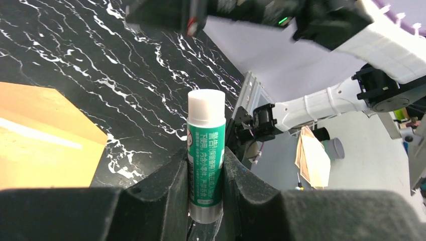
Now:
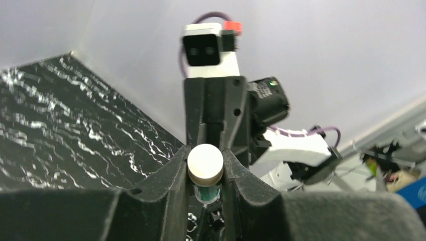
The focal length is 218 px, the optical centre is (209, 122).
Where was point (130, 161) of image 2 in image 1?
[156, 52]
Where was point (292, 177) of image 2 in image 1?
[359, 96]
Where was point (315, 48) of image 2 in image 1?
out of view
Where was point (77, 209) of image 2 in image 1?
on the gripper
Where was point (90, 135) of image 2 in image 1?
[109, 11]
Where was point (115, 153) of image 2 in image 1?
[139, 40]
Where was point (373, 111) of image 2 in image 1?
out of view
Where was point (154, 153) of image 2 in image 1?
[184, 49]
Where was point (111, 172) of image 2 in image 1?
[135, 61]
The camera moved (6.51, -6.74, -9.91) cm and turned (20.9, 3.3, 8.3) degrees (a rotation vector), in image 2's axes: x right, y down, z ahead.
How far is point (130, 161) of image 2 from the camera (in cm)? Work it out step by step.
In image 1: (156, 52)
Lens distortion: small
With the camera's turn undone = (156, 52) rotated by (-20.9, -3.3, -8.3) degrees = (141, 142)
Shift in y = 142 - 161 = -19 px
Pixels from centre = 142 - 122 = 20 px
Depth = (focal length * move down - pixels from centre * move ahead) / shift = (218 * (-6.74) - 20 * (-9.91)) / (-19) = (-1469.32 - (-198.2)) / (-19) = -1271.12 / (-19) = 66.9 cm
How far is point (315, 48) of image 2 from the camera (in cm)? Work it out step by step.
In image 1: out of view, so can't triangulate
Estimated depth ≈ 65.5 cm
